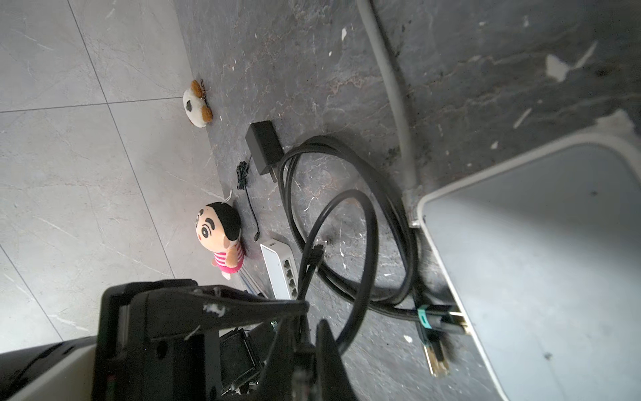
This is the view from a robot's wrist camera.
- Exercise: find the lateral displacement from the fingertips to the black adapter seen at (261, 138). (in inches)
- My estimate is 1.9 inches to the left.
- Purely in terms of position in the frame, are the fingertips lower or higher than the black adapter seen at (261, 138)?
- In the frame, the fingertips appear lower than the black adapter seen at (261, 138).
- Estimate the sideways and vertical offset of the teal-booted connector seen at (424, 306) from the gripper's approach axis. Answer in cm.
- Shift 7.5 centimeters to the right and 3.2 centimeters down.
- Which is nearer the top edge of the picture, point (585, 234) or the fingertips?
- Point (585, 234) is nearer the top of the picture than the fingertips.
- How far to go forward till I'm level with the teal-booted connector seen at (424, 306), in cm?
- Estimated 3.6 centimeters.
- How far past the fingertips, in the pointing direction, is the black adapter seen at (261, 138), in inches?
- About 7.7 inches.
